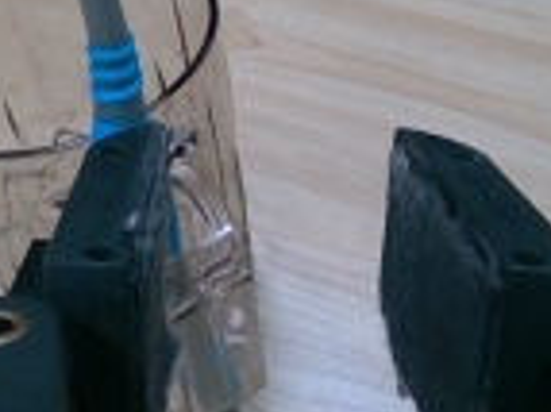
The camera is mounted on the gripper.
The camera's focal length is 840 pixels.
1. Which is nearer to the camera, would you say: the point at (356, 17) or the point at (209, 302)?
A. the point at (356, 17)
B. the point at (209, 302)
B.
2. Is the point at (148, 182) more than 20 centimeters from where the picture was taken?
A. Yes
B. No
B.
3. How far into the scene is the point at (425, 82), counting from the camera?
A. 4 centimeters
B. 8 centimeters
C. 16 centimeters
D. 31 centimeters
D.
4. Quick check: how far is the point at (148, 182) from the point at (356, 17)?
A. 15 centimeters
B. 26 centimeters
B.
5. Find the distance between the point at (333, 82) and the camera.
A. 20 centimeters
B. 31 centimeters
B.
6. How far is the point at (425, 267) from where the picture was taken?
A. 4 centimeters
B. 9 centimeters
B.
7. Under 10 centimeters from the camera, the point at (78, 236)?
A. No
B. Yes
B.
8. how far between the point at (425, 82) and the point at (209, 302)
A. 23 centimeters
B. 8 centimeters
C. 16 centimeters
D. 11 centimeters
C.
